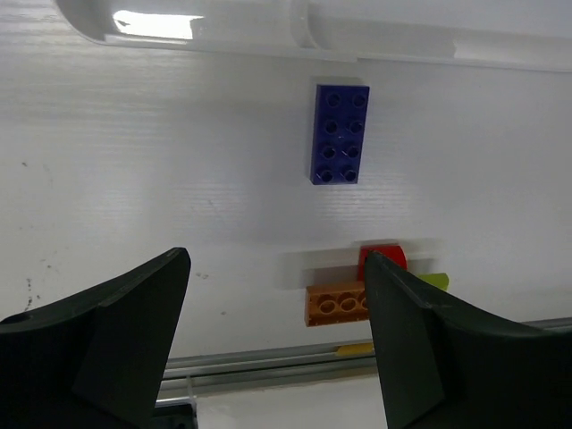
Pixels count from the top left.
If the picture were flipped upside down, would the orange-brown lego at (339, 303) be below the blue-purple lego at (340, 134)? no
Does a band rising from the image's bottom edge touch the blue-purple lego at (340, 134) before it touches the orange-brown lego at (339, 303)? no
